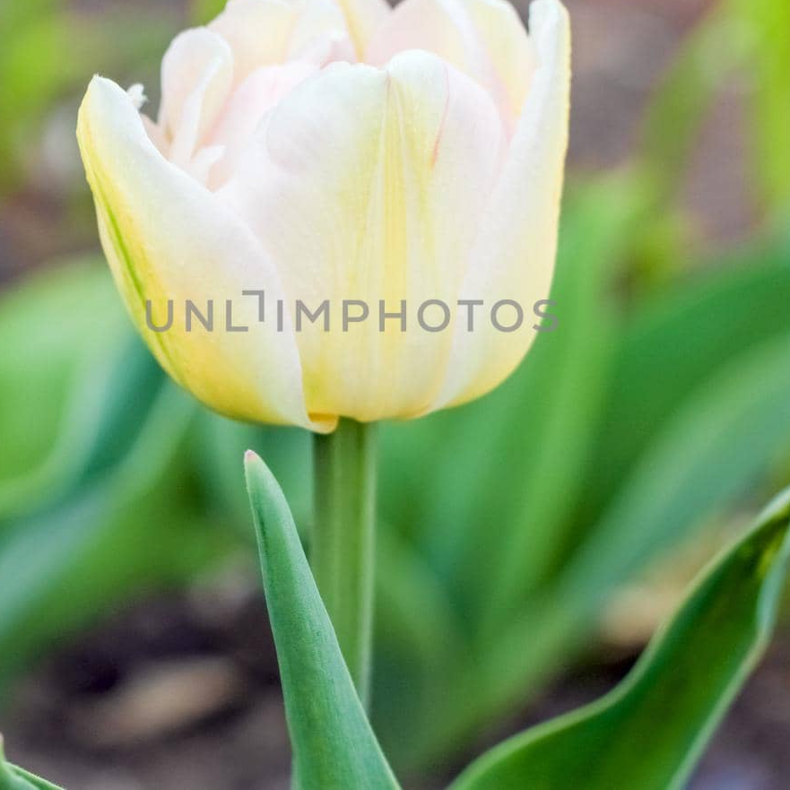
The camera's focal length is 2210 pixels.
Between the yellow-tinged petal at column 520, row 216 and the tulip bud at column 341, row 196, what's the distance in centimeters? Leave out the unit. 2.3
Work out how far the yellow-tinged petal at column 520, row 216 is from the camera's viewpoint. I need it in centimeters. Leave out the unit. 27.7
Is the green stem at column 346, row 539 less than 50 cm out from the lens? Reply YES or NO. YES.
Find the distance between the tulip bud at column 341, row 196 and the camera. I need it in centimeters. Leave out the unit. 27.8
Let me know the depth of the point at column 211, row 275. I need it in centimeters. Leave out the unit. 27.5
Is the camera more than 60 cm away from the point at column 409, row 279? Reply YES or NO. NO.
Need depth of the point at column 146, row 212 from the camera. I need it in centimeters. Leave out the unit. 27.4
